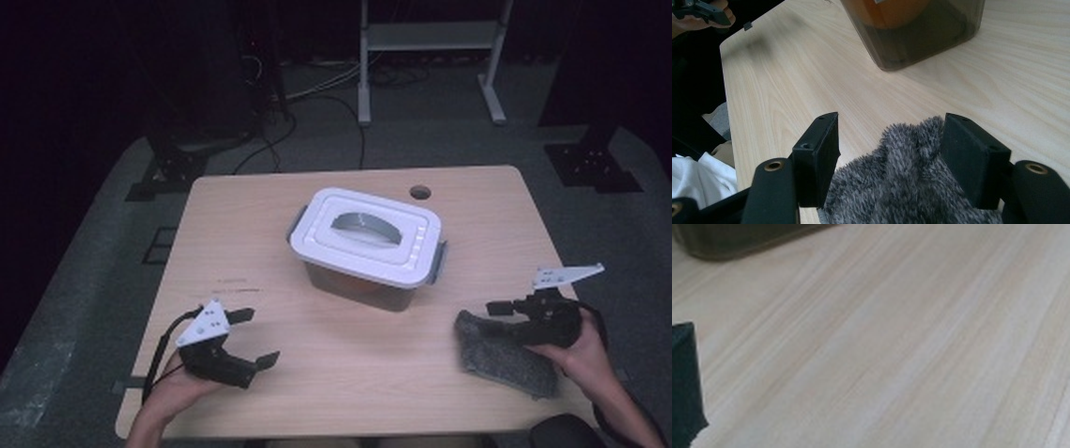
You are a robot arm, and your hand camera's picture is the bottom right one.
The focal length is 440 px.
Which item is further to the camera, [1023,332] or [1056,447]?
[1023,332]

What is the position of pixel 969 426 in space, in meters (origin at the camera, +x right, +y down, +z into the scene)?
(0.040, 0.037, 0.185)

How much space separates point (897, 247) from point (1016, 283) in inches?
2.74

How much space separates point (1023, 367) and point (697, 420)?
0.511 ft

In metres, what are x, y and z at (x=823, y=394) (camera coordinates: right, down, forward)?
(-0.020, 0.025, 0.191)

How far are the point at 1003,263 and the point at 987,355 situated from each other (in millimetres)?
71

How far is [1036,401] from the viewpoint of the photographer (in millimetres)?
195

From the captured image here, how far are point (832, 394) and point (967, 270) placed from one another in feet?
0.363

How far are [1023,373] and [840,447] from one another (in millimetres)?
90

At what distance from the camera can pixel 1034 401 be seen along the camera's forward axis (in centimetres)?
19.5

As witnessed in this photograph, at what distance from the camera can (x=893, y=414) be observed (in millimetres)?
187

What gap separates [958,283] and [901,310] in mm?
39

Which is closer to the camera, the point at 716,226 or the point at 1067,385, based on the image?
the point at 1067,385

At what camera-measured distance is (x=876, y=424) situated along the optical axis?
184mm

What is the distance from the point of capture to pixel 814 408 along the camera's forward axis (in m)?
0.187

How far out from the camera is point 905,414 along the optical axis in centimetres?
18.7

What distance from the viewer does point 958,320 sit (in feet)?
0.733

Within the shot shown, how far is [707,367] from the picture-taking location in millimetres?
197

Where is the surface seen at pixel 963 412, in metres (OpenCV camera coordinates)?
(0.038, 0.032, 0.189)

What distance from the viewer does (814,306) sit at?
225 mm

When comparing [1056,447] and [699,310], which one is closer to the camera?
[1056,447]
